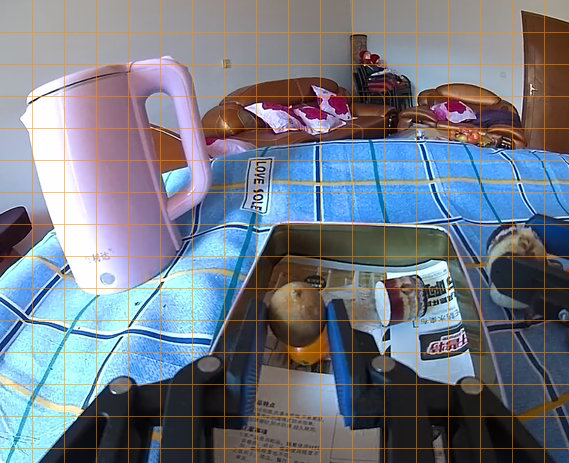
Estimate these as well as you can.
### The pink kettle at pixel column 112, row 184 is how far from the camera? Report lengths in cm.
23.3

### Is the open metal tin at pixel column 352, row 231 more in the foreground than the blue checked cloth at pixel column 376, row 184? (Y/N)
Y

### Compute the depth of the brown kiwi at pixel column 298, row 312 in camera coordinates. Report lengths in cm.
11.1

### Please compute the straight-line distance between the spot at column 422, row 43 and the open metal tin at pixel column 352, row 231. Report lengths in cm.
430.0

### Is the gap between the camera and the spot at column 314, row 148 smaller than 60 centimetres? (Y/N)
Y

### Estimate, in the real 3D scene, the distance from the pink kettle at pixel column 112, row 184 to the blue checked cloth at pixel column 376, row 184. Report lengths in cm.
30.5

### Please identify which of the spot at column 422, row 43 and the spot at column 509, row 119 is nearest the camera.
spot at column 509, row 119

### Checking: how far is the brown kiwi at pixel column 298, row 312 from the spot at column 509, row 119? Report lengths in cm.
369.9

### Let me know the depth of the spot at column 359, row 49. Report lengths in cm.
364.1

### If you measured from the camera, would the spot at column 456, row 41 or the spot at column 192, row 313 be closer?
spot at column 192, row 313

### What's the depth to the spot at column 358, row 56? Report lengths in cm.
349.5

